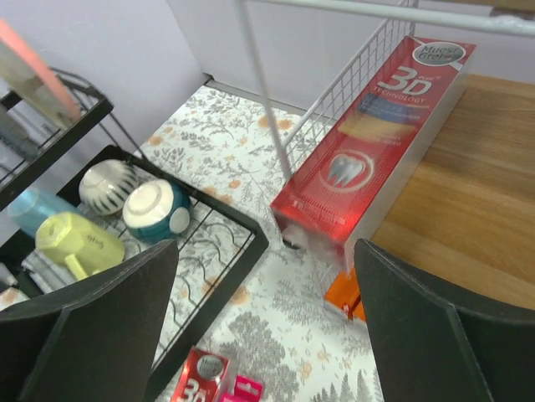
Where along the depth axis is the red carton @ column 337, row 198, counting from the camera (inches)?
7.9 inches.
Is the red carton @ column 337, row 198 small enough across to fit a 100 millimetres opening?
Yep.
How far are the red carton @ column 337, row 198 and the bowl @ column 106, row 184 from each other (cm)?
51.5 centimetres.
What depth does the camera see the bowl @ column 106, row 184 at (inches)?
23.3 inches.
